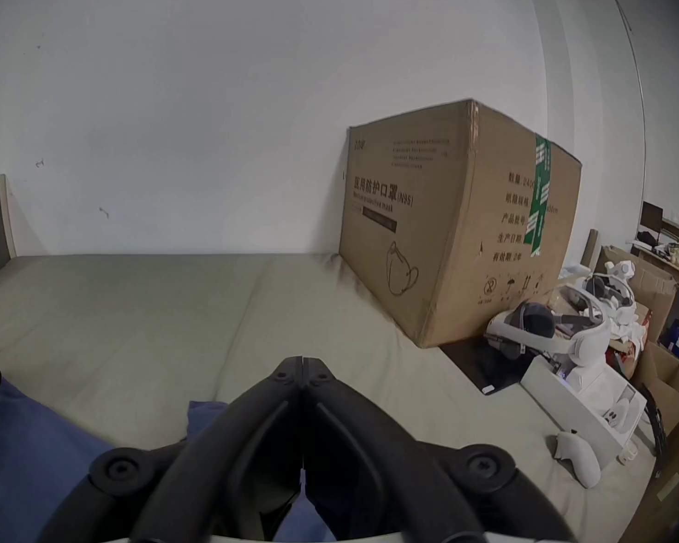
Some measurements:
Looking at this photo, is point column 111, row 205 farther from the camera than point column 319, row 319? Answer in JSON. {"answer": true}
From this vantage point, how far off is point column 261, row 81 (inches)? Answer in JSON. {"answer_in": 28.0}
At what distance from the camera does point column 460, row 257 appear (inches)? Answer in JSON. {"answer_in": 18.4}
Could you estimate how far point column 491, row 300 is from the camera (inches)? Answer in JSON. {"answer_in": 21.6}
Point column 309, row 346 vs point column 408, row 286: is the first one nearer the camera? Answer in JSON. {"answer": true}
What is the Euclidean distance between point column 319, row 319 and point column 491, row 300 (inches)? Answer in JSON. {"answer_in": 15.8}
